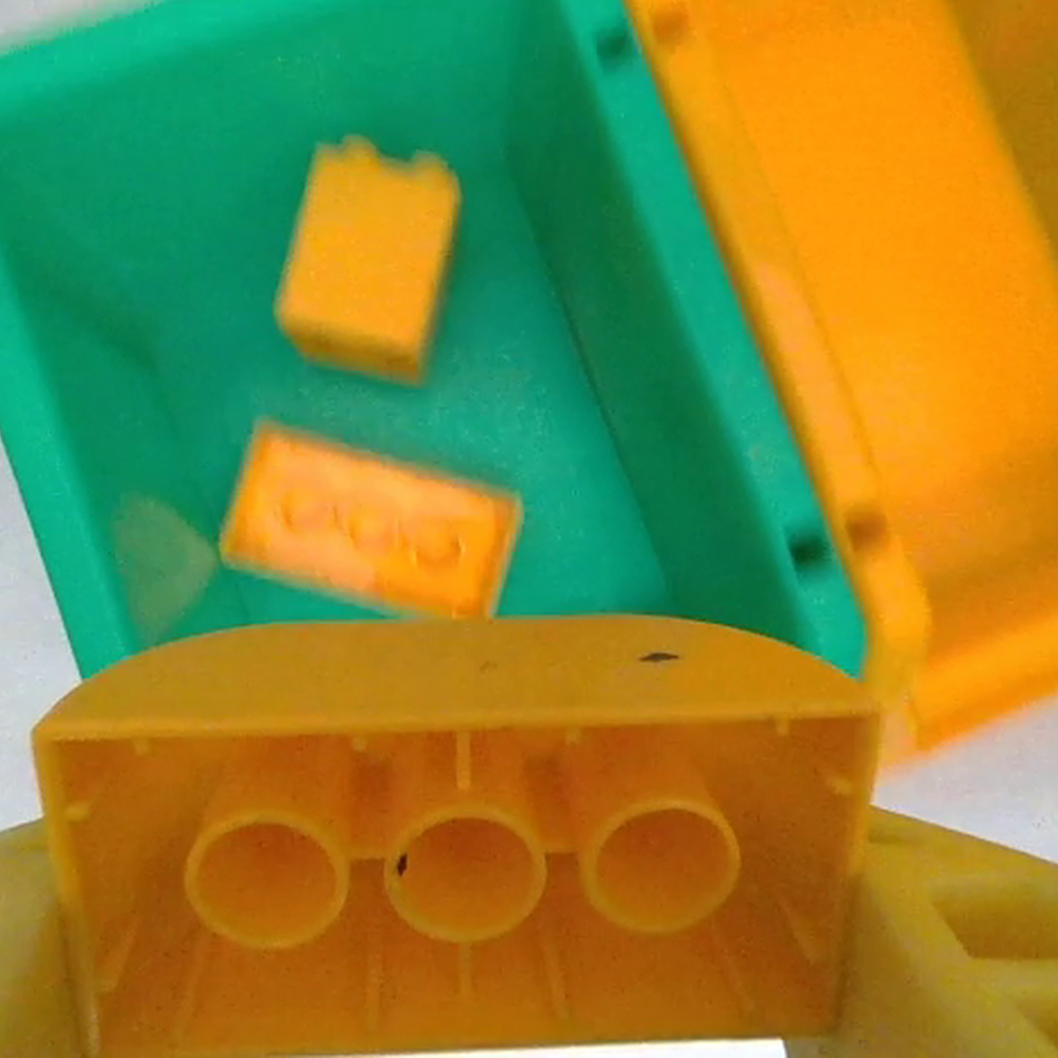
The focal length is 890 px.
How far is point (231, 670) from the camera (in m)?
0.076
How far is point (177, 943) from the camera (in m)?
0.081
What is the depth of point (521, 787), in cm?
7.4
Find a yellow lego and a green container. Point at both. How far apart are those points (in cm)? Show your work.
Yellow lego: at (378, 220), depth ≈ 18.8 cm
Green container: at (107, 170), depth ≈ 17.1 cm
Gap in the image plane ≈ 5.1 cm
Depth gap = 18.8 - 17.1 = 1.7 cm
Total distance = sqrt(gap in the image plane^2 + depth gap^2) = sqrt(5.1^2 + 1.7^2) = 5.4 cm
